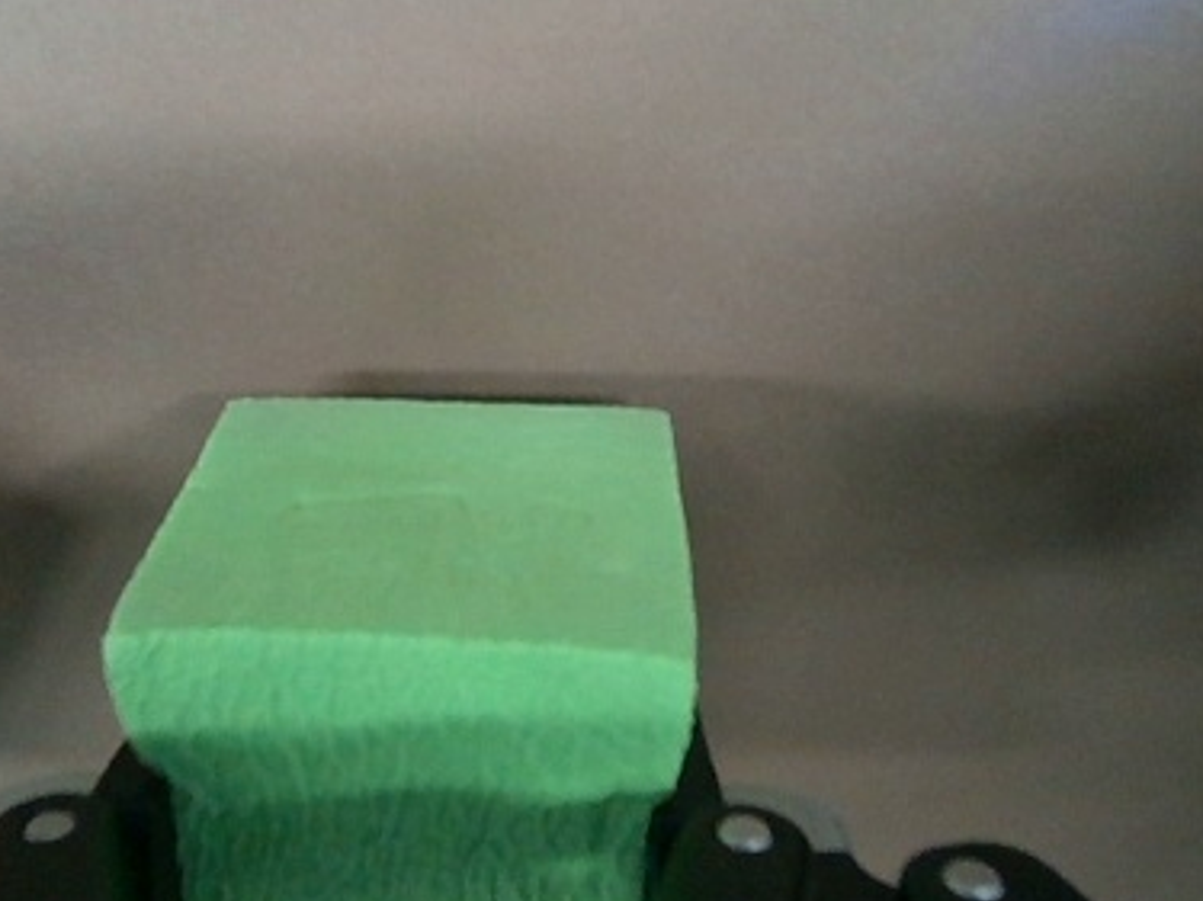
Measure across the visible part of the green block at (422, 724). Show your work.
Actual size ≈ 5.8 cm
Edges: (123, 724), (691, 724)
Size in pixels = 691 − 123 = 568 px
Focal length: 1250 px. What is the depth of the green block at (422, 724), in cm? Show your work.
Depth = focal length × actual size ÷ size in pixels = 1250 × 5.8 ÷ 568 = 12.8 cm
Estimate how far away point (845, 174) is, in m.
0.17
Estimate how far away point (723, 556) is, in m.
0.20
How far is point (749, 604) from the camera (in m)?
0.20
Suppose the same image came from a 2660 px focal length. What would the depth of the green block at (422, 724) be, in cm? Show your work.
Depth = focal length × actual size ÷ size in pixels = 2660 × 5.8 ÷ 568 = 27.2 cm
